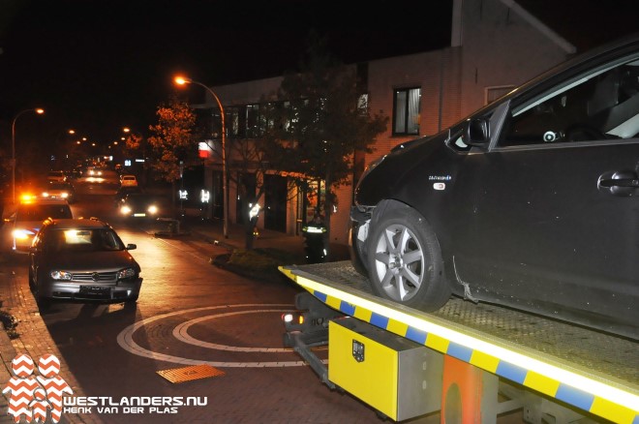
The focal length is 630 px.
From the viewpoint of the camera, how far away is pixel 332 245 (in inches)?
831

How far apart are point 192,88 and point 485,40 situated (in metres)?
26.2

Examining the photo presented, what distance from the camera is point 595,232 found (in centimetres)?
311

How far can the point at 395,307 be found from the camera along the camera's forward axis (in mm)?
4281

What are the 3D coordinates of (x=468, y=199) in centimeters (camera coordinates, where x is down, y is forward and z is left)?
(-8, 394, -93)

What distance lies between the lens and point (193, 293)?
13.2 m

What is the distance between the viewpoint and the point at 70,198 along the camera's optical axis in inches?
1592

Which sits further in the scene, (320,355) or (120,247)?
(120,247)

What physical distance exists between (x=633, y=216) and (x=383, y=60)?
1763cm

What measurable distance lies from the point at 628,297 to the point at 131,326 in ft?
29.0

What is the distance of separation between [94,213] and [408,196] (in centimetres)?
3201

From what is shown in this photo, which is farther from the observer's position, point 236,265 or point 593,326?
point 236,265

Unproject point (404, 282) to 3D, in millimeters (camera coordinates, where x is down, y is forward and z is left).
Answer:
(513, 4582, -619)

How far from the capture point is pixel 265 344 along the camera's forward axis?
9438mm

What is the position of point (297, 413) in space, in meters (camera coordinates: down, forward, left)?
(2.20, 6.84, 0.24)

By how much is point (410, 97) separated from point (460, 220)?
51.8ft

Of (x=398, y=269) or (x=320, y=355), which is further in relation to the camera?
(x=320, y=355)

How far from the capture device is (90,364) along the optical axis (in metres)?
8.38

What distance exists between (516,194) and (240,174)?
19.3 m

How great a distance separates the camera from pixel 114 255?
1170 centimetres

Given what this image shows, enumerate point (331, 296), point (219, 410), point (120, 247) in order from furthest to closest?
point (120, 247), point (219, 410), point (331, 296)

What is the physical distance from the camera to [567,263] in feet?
10.7

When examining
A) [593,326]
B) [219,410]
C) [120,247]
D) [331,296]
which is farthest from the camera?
[120,247]
